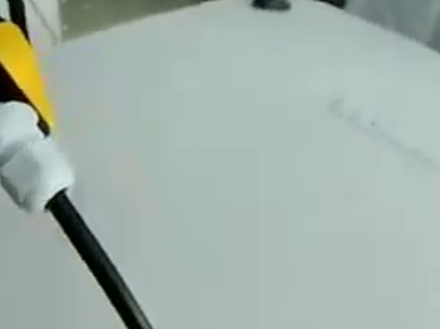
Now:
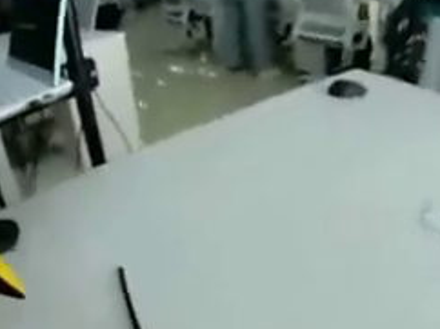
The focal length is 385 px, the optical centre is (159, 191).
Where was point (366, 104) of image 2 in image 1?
[290, 17]
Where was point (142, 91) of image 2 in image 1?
[67, 12]
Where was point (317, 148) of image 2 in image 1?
[239, 45]
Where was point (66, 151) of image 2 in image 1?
out of view
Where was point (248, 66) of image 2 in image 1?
out of view
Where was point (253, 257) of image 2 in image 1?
[176, 124]
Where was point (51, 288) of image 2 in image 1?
out of view
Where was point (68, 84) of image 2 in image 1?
out of view
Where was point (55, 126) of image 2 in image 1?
out of view
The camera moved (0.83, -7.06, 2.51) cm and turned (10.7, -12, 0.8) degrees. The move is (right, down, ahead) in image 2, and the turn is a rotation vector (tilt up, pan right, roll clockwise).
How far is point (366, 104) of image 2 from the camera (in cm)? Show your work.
Match in image 1: (290, 17)
Lens distortion: too large to triangulate
Estimated depth ≈ 77.3 cm
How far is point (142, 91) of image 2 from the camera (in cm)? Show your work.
Match in image 1: (67, 12)
Lens distortion: too large to triangulate
Estimated depth ≈ 342.8 cm
